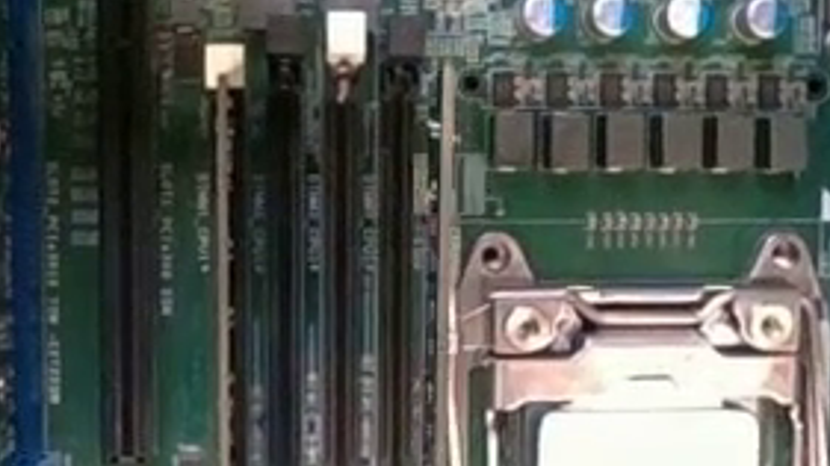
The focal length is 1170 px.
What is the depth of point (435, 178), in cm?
21.6
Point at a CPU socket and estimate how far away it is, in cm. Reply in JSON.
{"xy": [642, 426], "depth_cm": 21.4}
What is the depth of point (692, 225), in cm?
21.9
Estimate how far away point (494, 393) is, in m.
0.213
